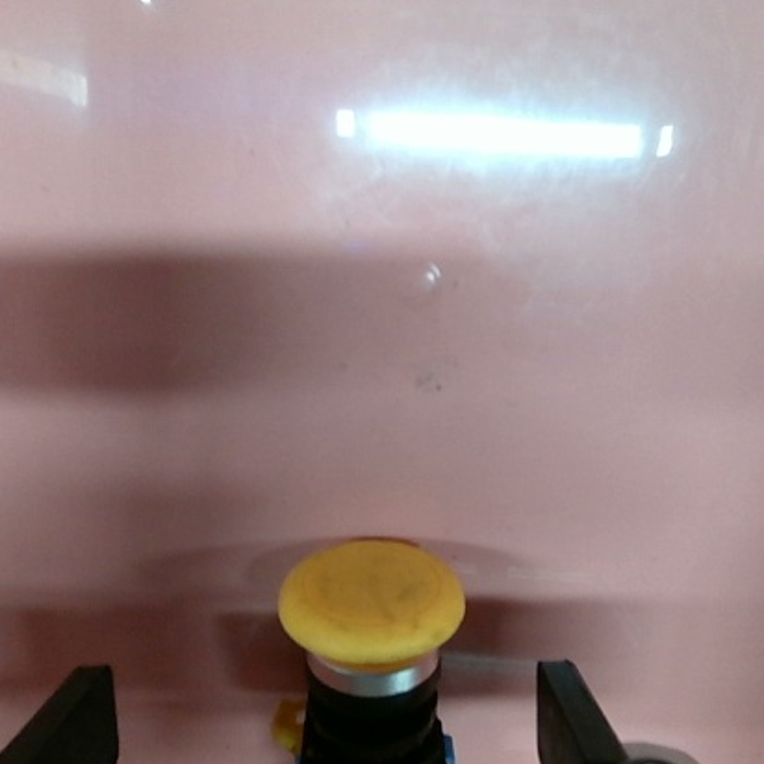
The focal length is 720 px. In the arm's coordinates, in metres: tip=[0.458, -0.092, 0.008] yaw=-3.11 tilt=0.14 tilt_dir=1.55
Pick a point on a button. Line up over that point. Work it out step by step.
Button: at (373, 614)
Where the gripper would land: (327, 681)
Error right in the picture ≈ 0.011 m
Error up in the picture ≈ 0.027 m
Picture right, in the arm's axes = (cos(yaw), sin(yaw)) = (cos(-3.11), sin(-3.11)) = (-1.000, -0.032)
Picture up, in the arm's axes = (-sin(yaw), cos(yaw)) = (0.032, -1.000)
Move = error right × picture right + error up × picture up = 0.011 × (-1.000, -0.032) + 0.027 × (0.032, -1.000) = (-0.010, -0.027) m
Goal = tip + move = (0.458, -0.092) + (-0.010, -0.027) = (0.448, -0.119) m
Distance to move = √((-0.010)² + (-0.027)²) = 0.029 m
Lined up to begin with (within 0.02 m)? 0.029 ≥ 0.02, so no
